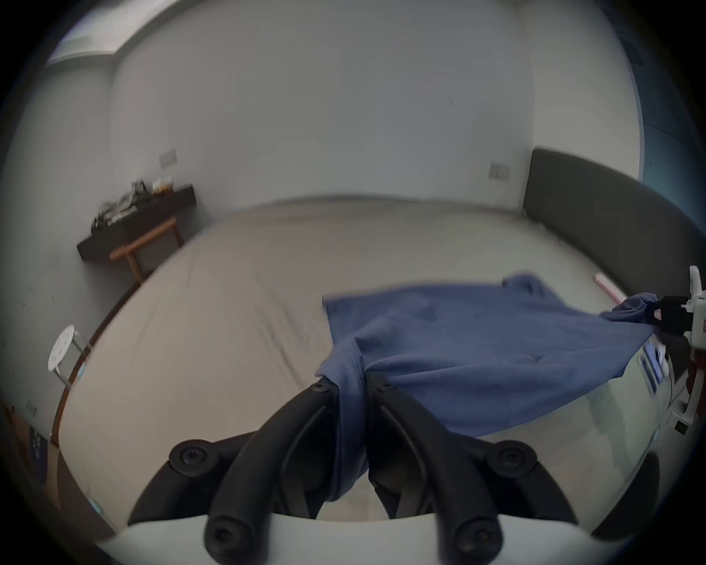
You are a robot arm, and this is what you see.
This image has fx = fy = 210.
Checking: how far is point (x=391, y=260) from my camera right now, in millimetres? 580 mm
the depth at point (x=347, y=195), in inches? 45.3 in
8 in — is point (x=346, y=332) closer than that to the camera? No
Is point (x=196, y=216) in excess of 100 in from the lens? No
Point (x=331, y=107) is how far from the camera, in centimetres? 84.6 cm
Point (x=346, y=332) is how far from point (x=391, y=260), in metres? 0.287 m
